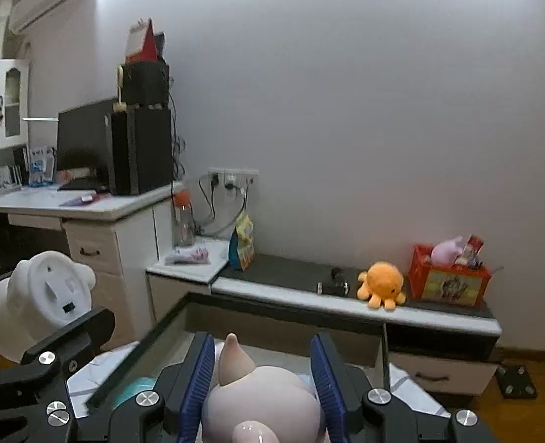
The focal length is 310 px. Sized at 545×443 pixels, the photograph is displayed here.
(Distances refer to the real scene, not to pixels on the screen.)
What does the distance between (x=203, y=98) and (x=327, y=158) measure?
62.5cm

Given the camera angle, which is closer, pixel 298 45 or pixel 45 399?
pixel 45 399

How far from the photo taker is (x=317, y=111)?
120.5 centimetres

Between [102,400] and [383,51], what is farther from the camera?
[383,51]

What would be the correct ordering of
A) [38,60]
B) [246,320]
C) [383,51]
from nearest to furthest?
[246,320], [383,51], [38,60]

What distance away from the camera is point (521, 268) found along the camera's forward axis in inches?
43.41

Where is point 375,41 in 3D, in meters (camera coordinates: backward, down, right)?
(-1.059, -0.762, 0.425)

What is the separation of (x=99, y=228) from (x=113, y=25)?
4.080 feet

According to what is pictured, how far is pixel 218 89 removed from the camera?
4.207 ft

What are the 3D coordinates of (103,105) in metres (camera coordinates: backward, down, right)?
(-1.267, -0.606, -0.819)

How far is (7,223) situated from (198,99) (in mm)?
1400

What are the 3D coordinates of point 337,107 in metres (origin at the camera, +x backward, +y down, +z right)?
(-1.180, -0.476, 0.267)

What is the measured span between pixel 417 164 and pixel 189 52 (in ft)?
3.735

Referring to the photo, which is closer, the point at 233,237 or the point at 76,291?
the point at 76,291

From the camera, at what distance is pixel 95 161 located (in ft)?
4.415

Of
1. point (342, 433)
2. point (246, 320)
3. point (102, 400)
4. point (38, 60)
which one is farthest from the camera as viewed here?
point (38, 60)

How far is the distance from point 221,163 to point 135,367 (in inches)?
46.25

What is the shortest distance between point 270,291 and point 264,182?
0.497 m

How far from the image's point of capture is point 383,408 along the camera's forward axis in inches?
2.44

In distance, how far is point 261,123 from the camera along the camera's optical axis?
1.278m

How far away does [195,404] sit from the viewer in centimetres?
7.1

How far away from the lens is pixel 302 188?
4.302ft

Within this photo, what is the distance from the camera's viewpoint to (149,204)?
1180 mm
